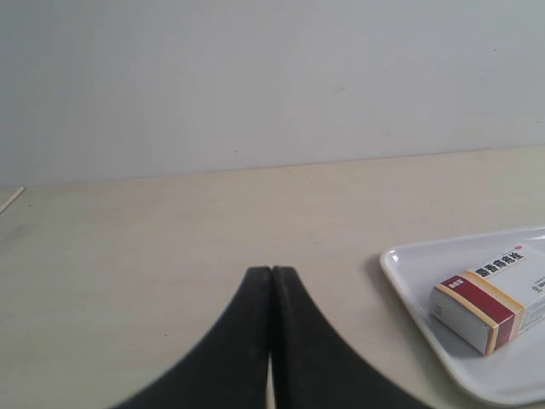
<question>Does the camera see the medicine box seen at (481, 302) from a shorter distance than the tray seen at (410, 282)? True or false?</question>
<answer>true</answer>
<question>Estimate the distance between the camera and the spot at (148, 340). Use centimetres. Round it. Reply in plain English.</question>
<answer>Somewhere near 37 centimetres.</answer>
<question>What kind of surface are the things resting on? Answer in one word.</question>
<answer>Table</answer>
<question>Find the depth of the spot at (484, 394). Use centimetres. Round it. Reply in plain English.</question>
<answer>I'd say 30 centimetres.</answer>
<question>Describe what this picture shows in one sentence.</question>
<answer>A small white, red and tan box sits in a pale tray on the right side of a light wooden table, with a dark gripper at the bottom and a plain whitish wall behind.</answer>
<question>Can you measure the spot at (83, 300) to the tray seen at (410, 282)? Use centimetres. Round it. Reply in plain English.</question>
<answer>About 33 centimetres apart.</answer>
